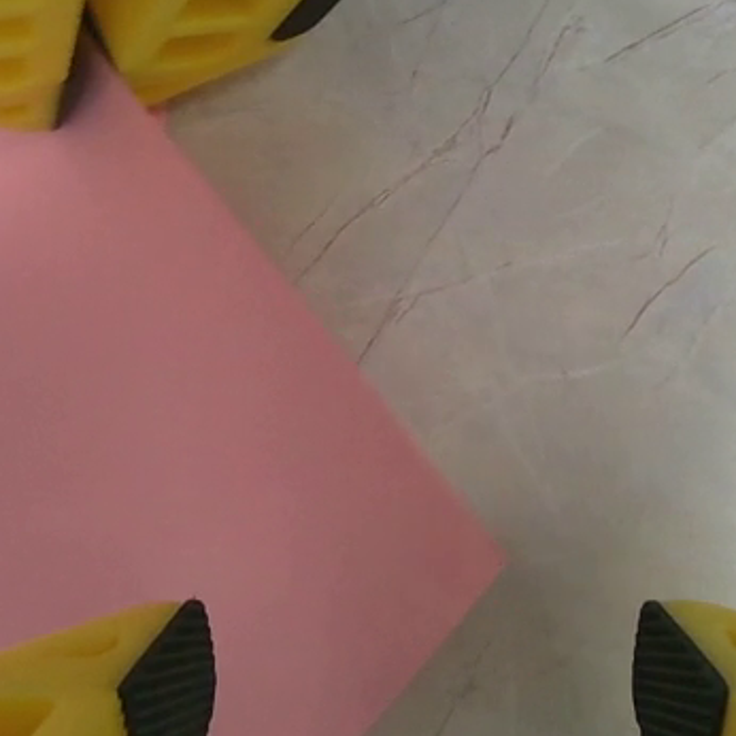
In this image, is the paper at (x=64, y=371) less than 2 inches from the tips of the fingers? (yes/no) No
